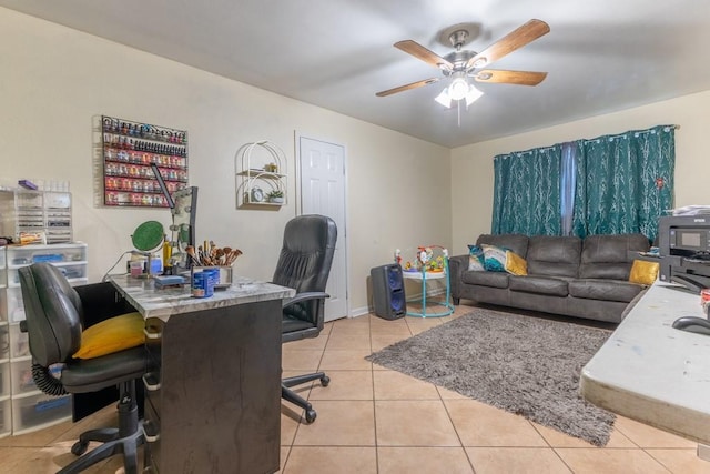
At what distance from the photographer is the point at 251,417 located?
131cm

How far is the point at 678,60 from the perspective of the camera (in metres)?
2.62

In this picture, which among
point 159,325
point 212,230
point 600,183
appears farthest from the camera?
point 600,183

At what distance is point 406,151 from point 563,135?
1.98 m

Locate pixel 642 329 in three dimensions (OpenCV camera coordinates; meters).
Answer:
(0.57, 0.18, 0.65)

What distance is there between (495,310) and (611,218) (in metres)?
1.69

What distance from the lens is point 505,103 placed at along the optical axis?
3459mm

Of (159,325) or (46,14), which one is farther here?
(46,14)

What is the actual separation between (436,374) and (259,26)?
8.54ft

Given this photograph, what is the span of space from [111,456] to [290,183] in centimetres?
238

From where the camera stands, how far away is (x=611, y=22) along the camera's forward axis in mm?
2105

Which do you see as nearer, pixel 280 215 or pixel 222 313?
pixel 222 313

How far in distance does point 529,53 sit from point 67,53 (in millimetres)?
3177

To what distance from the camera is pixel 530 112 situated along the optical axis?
3.74 m

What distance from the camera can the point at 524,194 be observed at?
14.7 ft

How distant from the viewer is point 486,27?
2.15 meters

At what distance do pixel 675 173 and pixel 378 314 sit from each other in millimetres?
3487

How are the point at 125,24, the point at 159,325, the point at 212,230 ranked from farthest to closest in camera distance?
1. the point at 212,230
2. the point at 125,24
3. the point at 159,325

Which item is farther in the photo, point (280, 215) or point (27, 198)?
point (280, 215)

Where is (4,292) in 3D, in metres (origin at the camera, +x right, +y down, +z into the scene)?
(-1.79, 0.28, 1.69)

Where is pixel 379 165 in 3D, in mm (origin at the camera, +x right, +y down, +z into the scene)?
(317, -901, 4188)

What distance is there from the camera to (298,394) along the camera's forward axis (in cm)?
207

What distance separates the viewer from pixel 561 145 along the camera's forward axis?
4.14 metres
